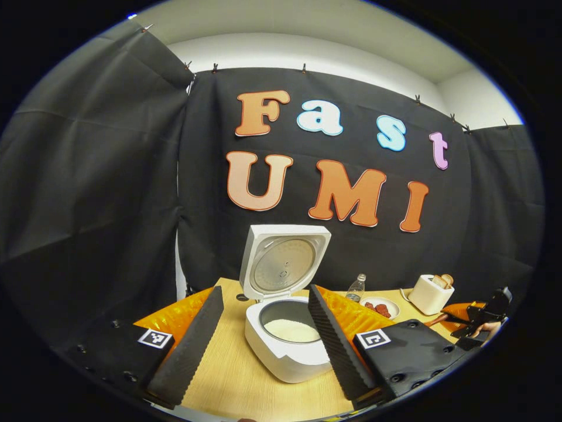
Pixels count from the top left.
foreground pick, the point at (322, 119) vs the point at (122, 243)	the point at (122, 243)
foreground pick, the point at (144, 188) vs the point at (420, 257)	the point at (144, 188)
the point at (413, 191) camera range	82.3 cm
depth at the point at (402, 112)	78.1 cm
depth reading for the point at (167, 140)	73.0 cm
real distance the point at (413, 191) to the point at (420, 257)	43.9 cm
